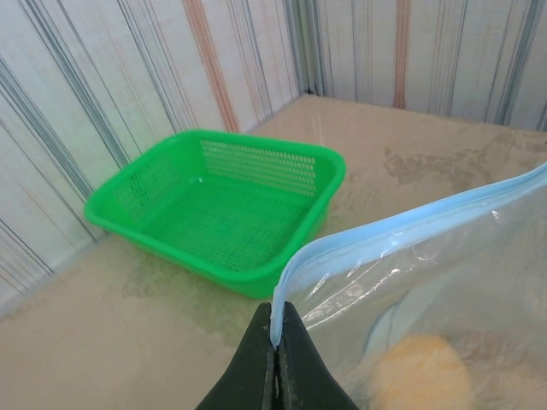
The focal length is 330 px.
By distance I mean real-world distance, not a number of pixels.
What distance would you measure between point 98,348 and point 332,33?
817mm

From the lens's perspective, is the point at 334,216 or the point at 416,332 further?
the point at 334,216

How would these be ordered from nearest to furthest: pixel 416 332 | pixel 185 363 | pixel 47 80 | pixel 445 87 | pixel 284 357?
pixel 284 357 → pixel 416 332 → pixel 185 363 → pixel 47 80 → pixel 445 87

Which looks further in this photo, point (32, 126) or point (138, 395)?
point (32, 126)

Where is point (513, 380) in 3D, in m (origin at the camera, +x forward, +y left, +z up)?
(0.314, -0.232, -0.169)

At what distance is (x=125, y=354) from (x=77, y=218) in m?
0.29

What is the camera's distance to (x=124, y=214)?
22.82 inches

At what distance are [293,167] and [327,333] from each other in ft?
0.88

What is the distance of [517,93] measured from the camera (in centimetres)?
63.9

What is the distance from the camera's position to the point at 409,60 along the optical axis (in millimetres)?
737

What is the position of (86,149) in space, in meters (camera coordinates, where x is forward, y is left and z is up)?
(0.575, 0.319, 0.094)

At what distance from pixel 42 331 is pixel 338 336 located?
1.379 feet

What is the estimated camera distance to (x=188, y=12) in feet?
2.08

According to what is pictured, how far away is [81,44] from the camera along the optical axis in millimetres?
522

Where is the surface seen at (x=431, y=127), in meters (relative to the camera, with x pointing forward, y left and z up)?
(0.664, -0.323, 0.151)

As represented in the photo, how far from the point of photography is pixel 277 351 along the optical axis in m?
0.07

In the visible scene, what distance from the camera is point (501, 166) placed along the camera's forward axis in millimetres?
542

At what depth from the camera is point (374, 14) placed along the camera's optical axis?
0.73m

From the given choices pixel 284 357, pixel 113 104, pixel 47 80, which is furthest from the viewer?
pixel 113 104

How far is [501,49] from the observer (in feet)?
2.02

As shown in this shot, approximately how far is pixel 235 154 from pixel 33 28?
347 mm

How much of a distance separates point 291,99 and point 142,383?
764 millimetres

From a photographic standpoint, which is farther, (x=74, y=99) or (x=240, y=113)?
(x=240, y=113)
